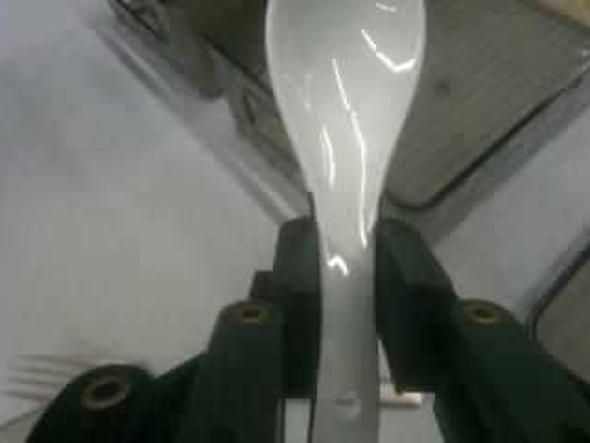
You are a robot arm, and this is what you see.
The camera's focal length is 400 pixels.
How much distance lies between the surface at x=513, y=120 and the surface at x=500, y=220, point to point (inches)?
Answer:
~2.9 inches
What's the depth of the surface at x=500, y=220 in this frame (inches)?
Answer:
~8.9 inches
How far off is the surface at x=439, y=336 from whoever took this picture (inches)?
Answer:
~2.9 inches
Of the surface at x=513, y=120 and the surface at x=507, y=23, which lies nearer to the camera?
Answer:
the surface at x=513, y=120
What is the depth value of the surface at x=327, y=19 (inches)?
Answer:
~3.7 inches
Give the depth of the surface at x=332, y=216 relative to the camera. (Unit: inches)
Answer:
~3.4 inches
